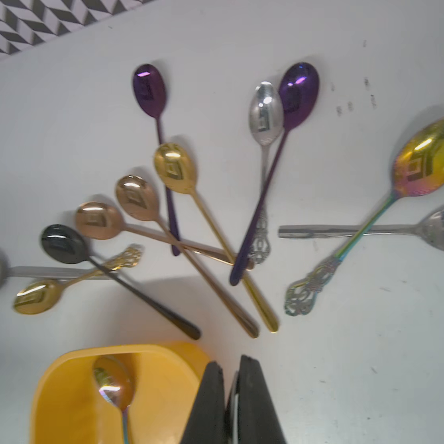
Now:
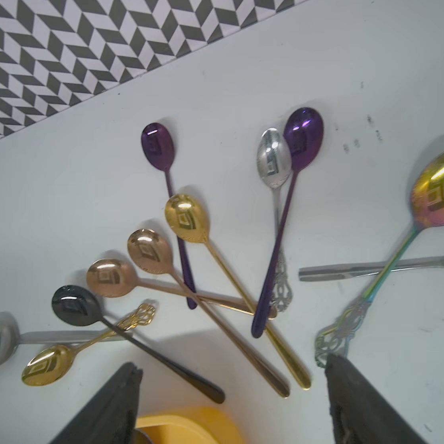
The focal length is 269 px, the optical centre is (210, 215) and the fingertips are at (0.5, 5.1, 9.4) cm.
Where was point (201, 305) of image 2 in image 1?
[184, 253]
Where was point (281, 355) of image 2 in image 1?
[254, 302]
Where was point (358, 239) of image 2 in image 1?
[338, 202]
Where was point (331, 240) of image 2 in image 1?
[312, 201]
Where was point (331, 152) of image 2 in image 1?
[324, 113]
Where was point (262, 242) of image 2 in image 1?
[247, 198]
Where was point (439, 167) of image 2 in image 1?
[424, 138]
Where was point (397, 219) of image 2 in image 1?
[377, 186]
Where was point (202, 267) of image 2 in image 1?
[187, 217]
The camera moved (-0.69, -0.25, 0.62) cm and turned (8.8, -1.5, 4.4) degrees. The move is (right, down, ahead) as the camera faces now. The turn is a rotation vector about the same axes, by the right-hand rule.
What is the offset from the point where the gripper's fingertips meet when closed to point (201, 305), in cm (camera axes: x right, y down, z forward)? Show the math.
Match in image 1: (184, 253)
Lens distortion: small
With the camera's turn undone = (184, 253) rotated by (-8.8, 1.5, -4.4) degrees = (195, 298)
Disparity in y = 298 - 305 = -7 px, too small to triangulate
Depth ≈ 26.5 cm
Right of the camera ≈ -0.9 cm
Down from the camera ≈ 8.3 cm
From the fingertips = (right, down, depth) - fingertips = (-0.9, 8.3, 26.5) - (0.5, 5.1, 9.4) = (-1.4, 3.2, 17.1) cm
Between the fingers? no
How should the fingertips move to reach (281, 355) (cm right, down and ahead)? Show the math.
Match in image 1: (254, 302)
Lens distortion: small
With the camera's turn undone = (254, 302) rotated by (-8.8, 1.5, -4.4) degrees = (273, 347)
Disparity in x = 273 - 281 = -8 px, too small to triangulate
Depth ≈ 23.4 cm
Right of the camera ≈ 6.1 cm
Down from the camera ≈ 11.3 cm
From the fingertips = (right, down, depth) - fingertips = (6.1, 11.3, 23.4) - (0.5, 5.1, 9.4) = (5.6, 6.2, 14.0) cm
Between the fingers? no
